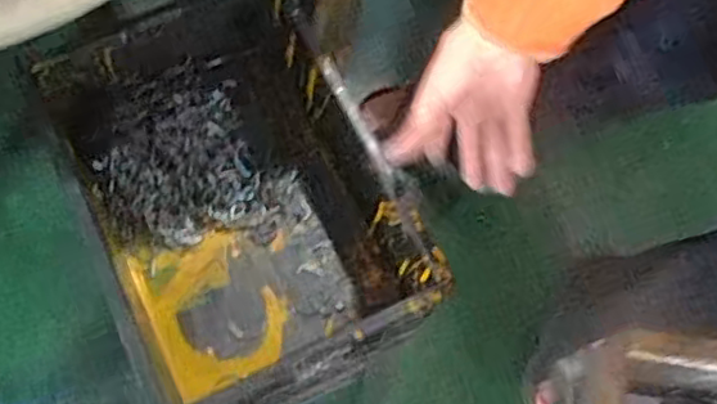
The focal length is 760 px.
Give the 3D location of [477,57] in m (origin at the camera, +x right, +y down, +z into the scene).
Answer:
(0.079, -0.097, 0.516)

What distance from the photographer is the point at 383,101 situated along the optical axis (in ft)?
3.689

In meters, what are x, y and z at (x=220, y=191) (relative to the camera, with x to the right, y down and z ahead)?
(-0.130, -0.010, 0.707)

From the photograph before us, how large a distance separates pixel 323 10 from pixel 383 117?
1.328ft

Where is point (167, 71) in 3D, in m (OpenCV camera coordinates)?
(-0.184, -0.126, 0.714)

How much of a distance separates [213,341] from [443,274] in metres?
0.218

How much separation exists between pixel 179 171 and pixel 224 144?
0.050 metres

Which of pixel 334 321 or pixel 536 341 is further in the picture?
pixel 536 341

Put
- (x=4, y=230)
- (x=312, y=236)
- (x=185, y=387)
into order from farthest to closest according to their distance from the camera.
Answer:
(x=4, y=230) → (x=312, y=236) → (x=185, y=387)

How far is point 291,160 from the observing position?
72.2 centimetres

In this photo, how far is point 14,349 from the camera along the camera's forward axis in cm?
98.8

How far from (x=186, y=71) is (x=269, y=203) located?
0.152 meters

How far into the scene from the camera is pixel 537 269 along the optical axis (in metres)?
1.081

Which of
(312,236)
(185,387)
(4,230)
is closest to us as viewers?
(185,387)

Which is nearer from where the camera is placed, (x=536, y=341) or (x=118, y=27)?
(x=118, y=27)

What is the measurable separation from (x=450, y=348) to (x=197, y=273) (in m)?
0.476

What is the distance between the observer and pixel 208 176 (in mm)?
706

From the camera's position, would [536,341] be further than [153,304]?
Yes

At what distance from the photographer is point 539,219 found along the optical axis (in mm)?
1103

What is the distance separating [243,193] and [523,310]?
0.515 metres

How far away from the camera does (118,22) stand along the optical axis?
647 millimetres

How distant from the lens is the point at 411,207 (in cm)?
61.8

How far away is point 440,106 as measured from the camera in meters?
0.529
